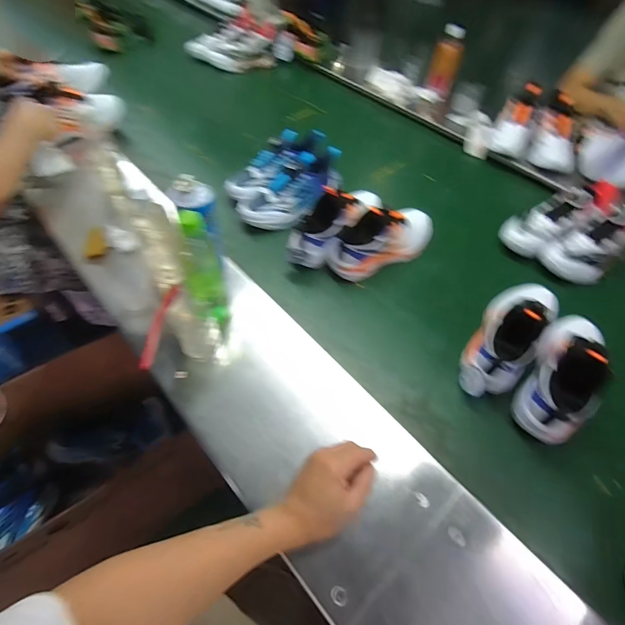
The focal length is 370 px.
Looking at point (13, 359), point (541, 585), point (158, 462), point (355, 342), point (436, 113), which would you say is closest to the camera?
point (541, 585)

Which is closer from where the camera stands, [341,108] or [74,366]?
[74,366]

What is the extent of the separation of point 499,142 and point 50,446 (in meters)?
1.49

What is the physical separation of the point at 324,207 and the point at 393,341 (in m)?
0.30

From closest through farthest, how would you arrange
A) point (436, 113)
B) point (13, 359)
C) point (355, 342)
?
point (355, 342)
point (13, 359)
point (436, 113)

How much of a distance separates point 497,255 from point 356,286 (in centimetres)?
33.4

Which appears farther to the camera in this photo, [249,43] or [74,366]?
[249,43]

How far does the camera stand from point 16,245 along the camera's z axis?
0.83 meters

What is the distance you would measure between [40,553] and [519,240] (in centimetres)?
115.5

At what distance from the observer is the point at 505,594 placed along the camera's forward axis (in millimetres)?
434

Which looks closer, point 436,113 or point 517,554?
point 517,554

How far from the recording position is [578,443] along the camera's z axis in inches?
22.04

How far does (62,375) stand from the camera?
0.93 metres

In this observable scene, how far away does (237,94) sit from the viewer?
1.26 m

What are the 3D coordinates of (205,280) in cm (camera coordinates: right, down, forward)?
(-17.3, -5.1, 59.0)

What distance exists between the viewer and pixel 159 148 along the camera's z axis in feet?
3.46

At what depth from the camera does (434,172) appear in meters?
0.97

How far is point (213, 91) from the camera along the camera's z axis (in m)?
1.27

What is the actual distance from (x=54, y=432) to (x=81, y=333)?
0.41 m

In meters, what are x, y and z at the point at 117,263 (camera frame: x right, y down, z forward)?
(-0.366, -0.093, 0.687)

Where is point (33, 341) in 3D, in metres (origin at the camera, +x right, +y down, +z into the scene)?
(-0.870, 0.089, 1.141)

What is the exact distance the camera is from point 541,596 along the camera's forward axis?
17.02 inches

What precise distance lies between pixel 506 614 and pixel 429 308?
0.47 meters
